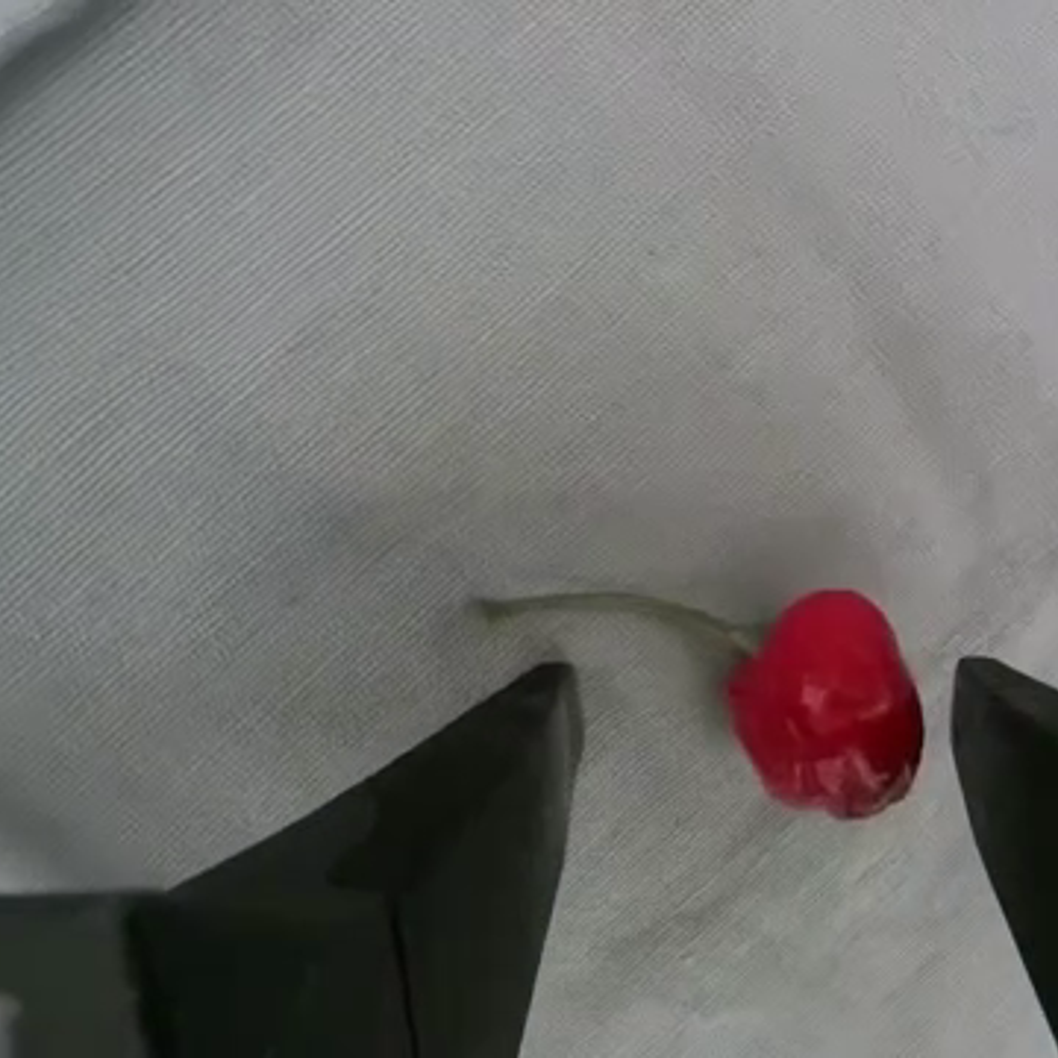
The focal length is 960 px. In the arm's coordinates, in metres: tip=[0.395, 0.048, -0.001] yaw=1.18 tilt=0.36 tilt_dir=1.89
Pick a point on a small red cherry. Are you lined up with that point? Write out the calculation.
Small red cherry: at (827, 700)
Spot straight below the gripper: (756, 705)
Offset right in the picture ≈ 0.002 m
Offset up in the picture ≈ 0.005 m
Picture right, in the arm's axes = (cos(yaw), sin(yaw)) = (cos(1.18), sin(1.18)) = (0.381, 0.925)
Picture up, in the arm's axes = (-sin(yaw), cos(yaw)) = (-0.925, 0.381)
Move = offset right * picture right + offset up * picture up = 0.002 * (0.381, 0.925) + 0.005 * (-0.925, 0.381) = (-0.004, 0.004) m
Goal = tip + move = (0.395, 0.048) + (-0.004, 0.004) = (0.391, 0.052) m
Distance to move = sqrt((-0.004)^2 + 0.004^2) = 0.006 m
Lined up (within 0.02 m)? 0.006 < 0.02, so yes
